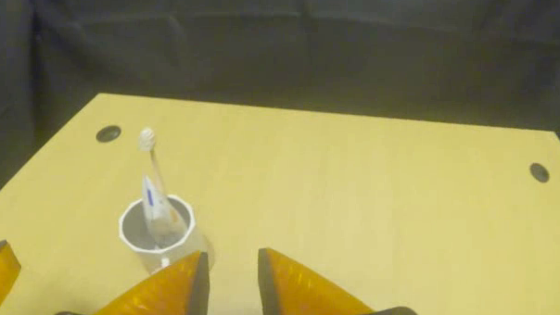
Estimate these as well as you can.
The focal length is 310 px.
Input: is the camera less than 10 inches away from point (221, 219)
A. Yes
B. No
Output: B. No
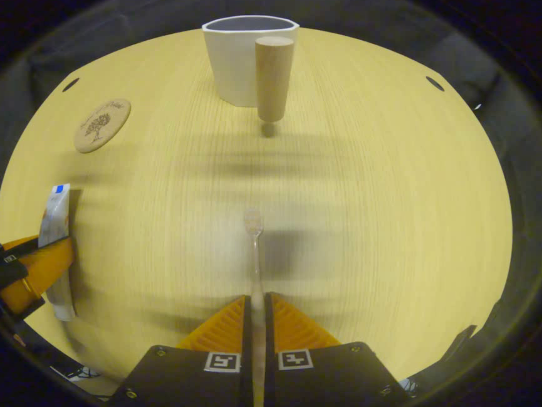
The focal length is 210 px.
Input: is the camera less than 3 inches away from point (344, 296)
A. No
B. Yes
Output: A. No
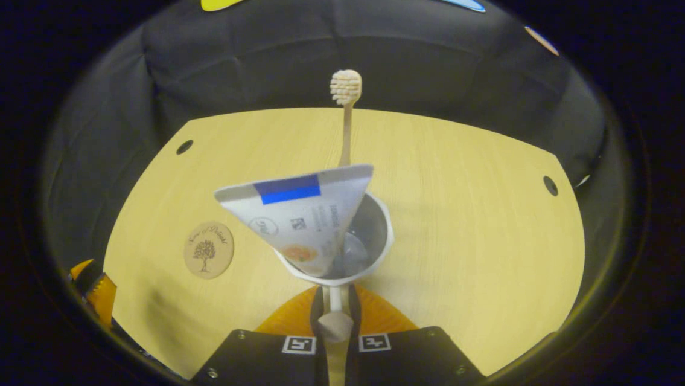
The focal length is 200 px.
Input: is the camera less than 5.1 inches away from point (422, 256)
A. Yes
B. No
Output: B. No
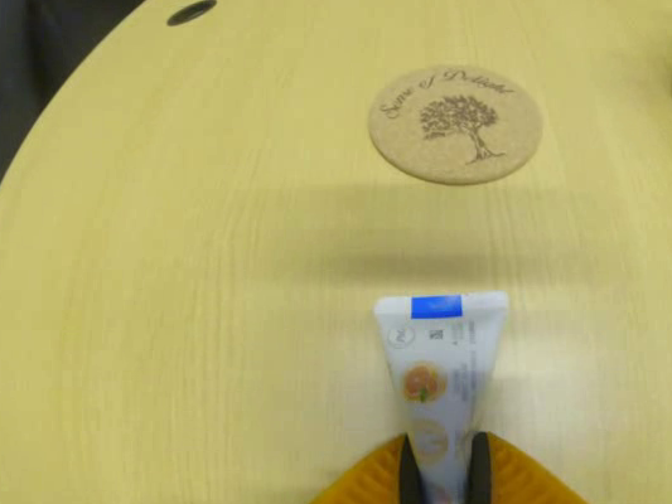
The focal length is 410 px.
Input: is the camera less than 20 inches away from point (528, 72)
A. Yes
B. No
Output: A. Yes
